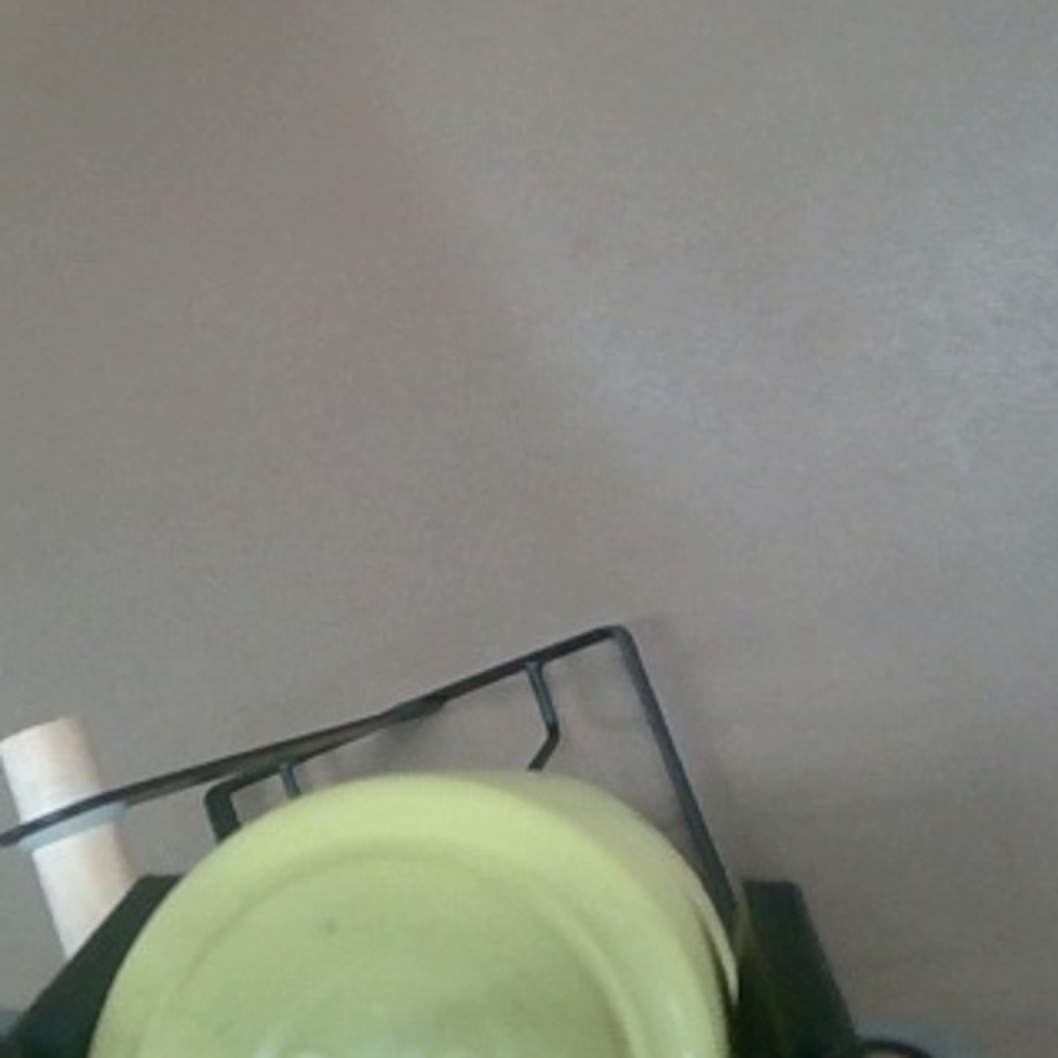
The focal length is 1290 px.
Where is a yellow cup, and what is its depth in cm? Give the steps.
Location: (424, 1019)
Edges: (104, 1018), (726, 1018)
Size in the image = 726 - 104 = 622 px
Actual size ≈ 6.0 cm
Depth = focal length · actual size / size in the image = 1290 · 6.0 / 622 = 12.4 cm
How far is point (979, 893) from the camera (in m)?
0.331
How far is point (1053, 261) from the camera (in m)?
0.339
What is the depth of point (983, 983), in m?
0.328
